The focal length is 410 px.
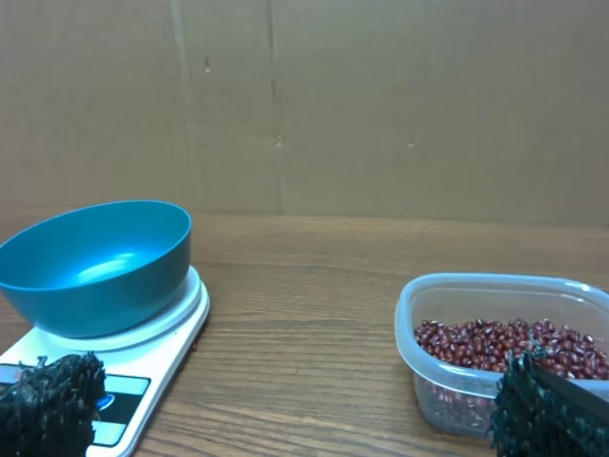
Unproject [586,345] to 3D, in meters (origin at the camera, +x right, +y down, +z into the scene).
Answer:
(0.205, 0.085, 0.297)

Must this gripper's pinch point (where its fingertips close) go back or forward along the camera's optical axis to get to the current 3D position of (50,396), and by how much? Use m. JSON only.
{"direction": "back", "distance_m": 0.019}

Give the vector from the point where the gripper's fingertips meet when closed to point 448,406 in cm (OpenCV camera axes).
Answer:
(9.4, 8.1, 17.2)

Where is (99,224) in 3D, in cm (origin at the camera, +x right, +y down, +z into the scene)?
(-21.7, -0.5, 43.5)

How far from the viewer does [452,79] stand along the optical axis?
0.533 m

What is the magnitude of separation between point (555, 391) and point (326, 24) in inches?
21.70

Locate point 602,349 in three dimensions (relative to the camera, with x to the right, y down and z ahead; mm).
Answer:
(215, 88, 296)

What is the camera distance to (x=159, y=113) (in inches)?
25.05

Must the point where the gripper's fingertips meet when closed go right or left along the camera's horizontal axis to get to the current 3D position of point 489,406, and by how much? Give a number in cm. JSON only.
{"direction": "right", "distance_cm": 11.4}

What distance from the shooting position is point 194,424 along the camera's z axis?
0.307 meters

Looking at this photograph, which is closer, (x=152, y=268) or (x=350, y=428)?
(x=350, y=428)

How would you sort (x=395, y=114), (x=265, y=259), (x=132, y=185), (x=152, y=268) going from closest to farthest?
1. (x=152, y=268)
2. (x=265, y=259)
3. (x=395, y=114)
4. (x=132, y=185)

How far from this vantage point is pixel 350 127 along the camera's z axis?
584mm

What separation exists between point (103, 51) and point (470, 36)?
20.51 inches

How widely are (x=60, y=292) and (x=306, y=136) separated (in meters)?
0.400

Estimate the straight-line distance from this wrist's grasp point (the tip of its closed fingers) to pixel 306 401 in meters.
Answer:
0.248

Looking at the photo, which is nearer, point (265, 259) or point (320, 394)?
point (320, 394)

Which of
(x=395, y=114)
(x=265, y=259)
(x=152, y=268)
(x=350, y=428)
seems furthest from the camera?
(x=395, y=114)

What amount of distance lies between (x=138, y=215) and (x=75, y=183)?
362mm

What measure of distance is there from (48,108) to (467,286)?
69.2cm

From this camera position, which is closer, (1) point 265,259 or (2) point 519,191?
(1) point 265,259

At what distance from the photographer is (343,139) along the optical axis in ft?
1.947

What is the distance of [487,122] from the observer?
545mm

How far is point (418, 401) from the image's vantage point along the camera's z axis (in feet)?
0.971

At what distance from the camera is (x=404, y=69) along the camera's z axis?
540mm

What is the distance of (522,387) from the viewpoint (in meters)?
0.087
